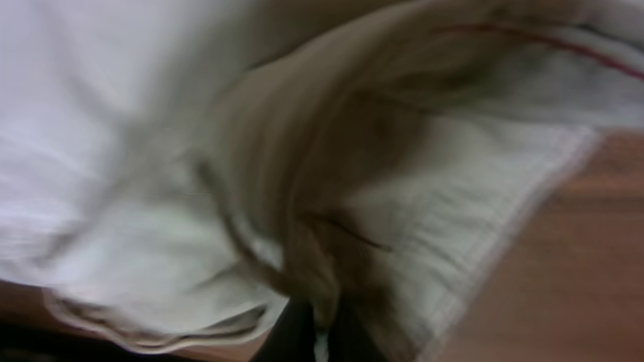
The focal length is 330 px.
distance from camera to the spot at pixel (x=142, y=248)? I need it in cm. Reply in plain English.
From the lens, the spot at pixel (x=142, y=248) is about 19.3 centimetres away.

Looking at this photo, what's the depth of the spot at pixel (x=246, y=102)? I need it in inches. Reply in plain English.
The z-distance from the camera to the spot at pixel (x=246, y=102) is 5.3 inches.

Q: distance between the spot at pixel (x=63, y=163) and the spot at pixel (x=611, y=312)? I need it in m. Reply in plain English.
The spot at pixel (x=611, y=312) lies at a distance from the spot at pixel (x=63, y=163) of about 0.289 metres.

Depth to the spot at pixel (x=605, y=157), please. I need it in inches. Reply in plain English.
Measured from the camera, the spot at pixel (x=605, y=157) is 4.9 inches away.

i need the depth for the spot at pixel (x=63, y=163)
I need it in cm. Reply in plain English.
Along the camera's viewing axis, the spot at pixel (x=63, y=163) is 17.5 centimetres out.

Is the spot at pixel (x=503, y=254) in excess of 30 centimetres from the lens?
no

